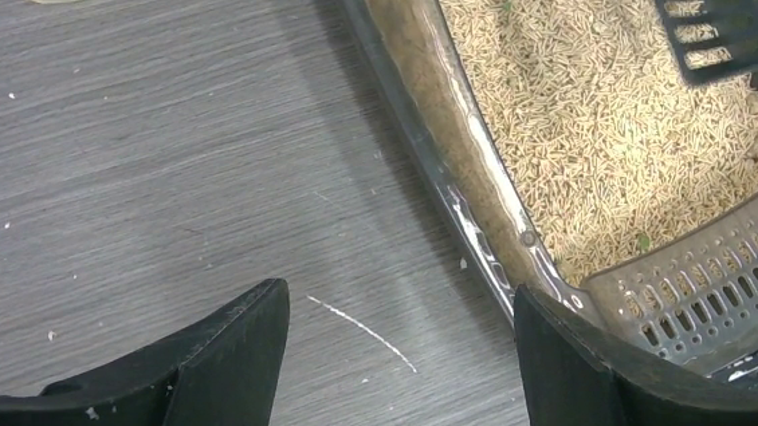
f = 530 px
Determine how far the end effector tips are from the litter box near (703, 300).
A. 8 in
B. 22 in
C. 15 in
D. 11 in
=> A
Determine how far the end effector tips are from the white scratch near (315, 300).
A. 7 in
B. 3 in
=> A
